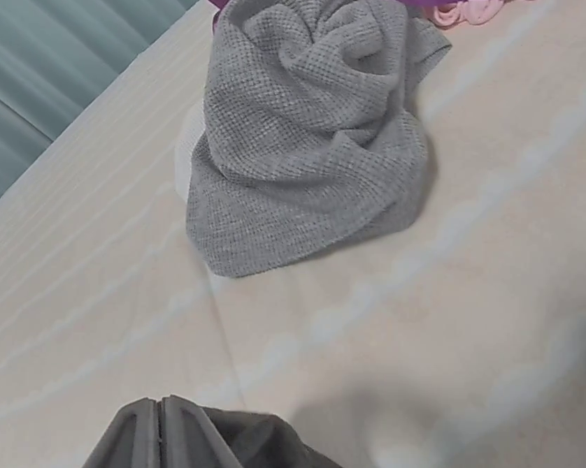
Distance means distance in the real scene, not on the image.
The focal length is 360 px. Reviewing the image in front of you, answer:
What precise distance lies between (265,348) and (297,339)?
2.0 centimetres

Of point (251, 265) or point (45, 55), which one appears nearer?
point (251, 265)

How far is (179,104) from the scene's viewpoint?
483 millimetres

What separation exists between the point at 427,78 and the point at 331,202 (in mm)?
132

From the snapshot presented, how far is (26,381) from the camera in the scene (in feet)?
0.954

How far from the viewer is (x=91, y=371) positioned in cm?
25.5

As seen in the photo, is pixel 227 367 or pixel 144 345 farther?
pixel 144 345

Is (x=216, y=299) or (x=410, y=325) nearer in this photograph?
(x=410, y=325)

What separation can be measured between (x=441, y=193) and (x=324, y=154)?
0.071 metres

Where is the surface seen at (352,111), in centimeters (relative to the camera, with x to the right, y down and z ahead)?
(3.2, -6.1, 18.6)

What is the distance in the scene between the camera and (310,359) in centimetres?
18.5

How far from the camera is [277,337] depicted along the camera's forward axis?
201mm

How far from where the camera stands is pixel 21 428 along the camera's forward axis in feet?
0.820

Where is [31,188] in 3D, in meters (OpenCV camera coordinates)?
(-0.683, -0.121, 0.786)

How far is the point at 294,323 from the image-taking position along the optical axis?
0.659 ft

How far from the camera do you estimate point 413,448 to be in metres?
0.141

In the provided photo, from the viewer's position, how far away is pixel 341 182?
0.187 metres

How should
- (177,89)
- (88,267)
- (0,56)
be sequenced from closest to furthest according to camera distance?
(88,267) → (177,89) → (0,56)

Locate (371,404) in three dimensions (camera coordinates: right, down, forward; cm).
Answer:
(3.8, 7.3, 15.9)

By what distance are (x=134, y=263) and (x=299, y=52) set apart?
233 mm

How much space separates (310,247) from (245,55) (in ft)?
0.355

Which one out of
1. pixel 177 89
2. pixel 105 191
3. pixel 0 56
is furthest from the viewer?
pixel 0 56

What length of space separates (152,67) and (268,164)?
0.693 meters
